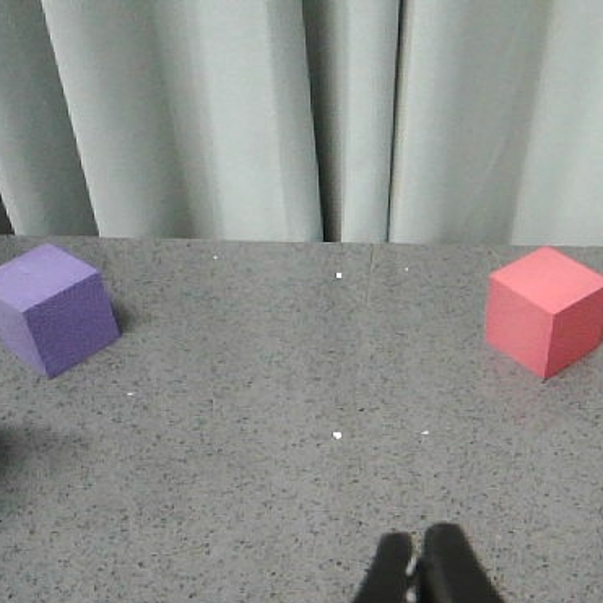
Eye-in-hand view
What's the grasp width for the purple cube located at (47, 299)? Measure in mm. 79 millimetres
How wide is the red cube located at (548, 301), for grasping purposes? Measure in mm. 97 millimetres
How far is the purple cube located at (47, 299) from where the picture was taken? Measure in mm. 537 millimetres
